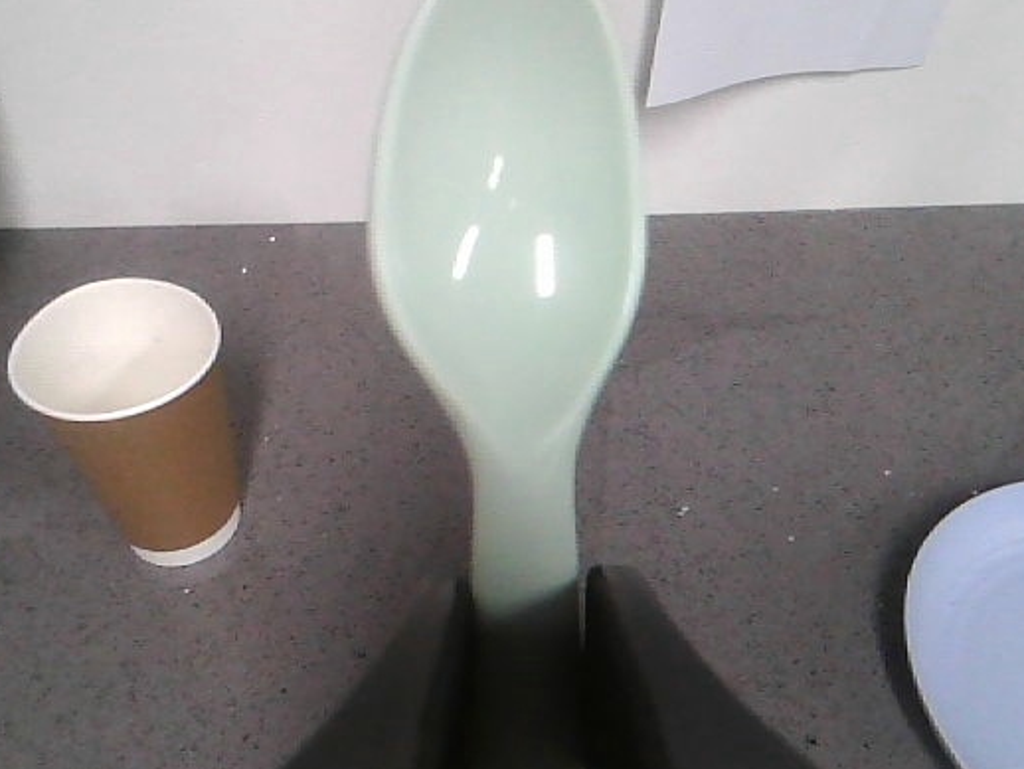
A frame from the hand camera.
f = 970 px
**How about the brown paper cup at <115, 360>, does it exceed 7 inches across?
A: Yes
B: No**
B

